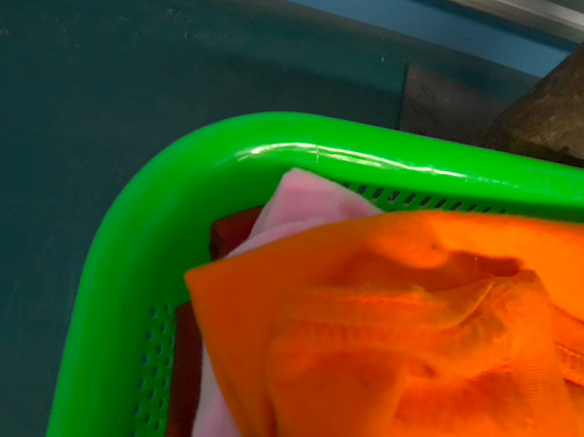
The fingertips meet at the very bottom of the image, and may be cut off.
Does the direction the gripper faces take it within 2 centimeters of the light pink t-shirt at 312,202? True or false?
Answer:
false
How far away along the pointing direction is the light pink t-shirt at 312,202 from the gripper fingertips?
Answer:
The forward offset of the light pink t-shirt at 312,202 from the gripper's fingertips along the gripper's axis is 5.8 centimeters.
